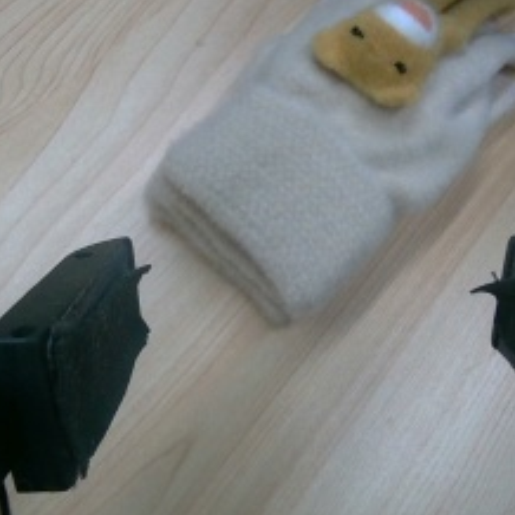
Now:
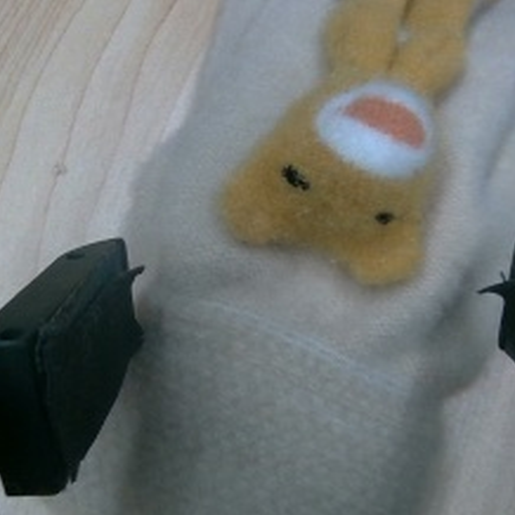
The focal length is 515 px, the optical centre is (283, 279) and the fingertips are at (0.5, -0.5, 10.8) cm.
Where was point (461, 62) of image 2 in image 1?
[464, 47]
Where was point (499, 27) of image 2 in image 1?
[492, 42]
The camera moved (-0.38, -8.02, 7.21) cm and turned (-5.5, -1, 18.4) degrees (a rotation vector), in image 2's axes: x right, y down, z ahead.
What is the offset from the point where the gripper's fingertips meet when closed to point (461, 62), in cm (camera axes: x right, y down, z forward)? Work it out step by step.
Same point in image 1: (464, 47)
Lens distortion: small
Corrected for the turn = (464, 47) rotated by (5.5, 1, -18.4) degrees = (388, -67)
Disparity in y = -67 - 62 = -129 px
Pixels from centre = -67 - 279 = -346 px
Depth = (focal length * move down - pixels from centre * move ahead) / disparity = (515 * (-8.02) - (-346) * 7.21) / (-129) = (-4130.3 - (-2494.66)) / (-129) = -1635.64 / (-129) = 12.7 cm
Right of the camera = (x - centre x) * depth / focal length = (461 - 283) * 12.7 / 515 = 4.4 cm
Down from the camera = (y - centre y) * depth / focal length = (62 - 279) * 12.7 / 515 = -5.4 cm
Offset = (right, down, depth) - fingertips = (4.4, -5.4, 12.7) - (0.5, -0.5, 10.8) = (3.9, -4.9, 1.9) cm
Between the fingers? no
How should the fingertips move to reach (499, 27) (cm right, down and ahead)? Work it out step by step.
Same point in image 1: (492, 42)
Lens distortion: small
Corrected for the turn = (492, 42) rotated by (5.5, 1, -18.4) degrees = (415, -82)
Disparity in y = -82 - 27 = -109 px
Pixels from centre = -82 - 279 = -361 px
Depth = (focal length * move down - pixels from centre * move ahead) / disparity = (515 * (-8.02) - (-361) * 7.21) / (-109) = (-4130.3 - (-2602.81)) / (-109) = -1527.49 / (-109) = 14.0 cm
Right of the camera = (x - centre x) * depth / focal length = (499 - 283) * 14.0 / 515 = 5.9 cm
Down from the camera = (y - centre y) * depth / focal length = (27 - 279) * 14.0 / 515 = -6.9 cm
Offset = (right, down, depth) - fingertips = (5.9, -6.9, 14.0) - (0.5, -0.5, 10.8) = (5.4, -6.4, 3.2) cm
Between the fingers? no
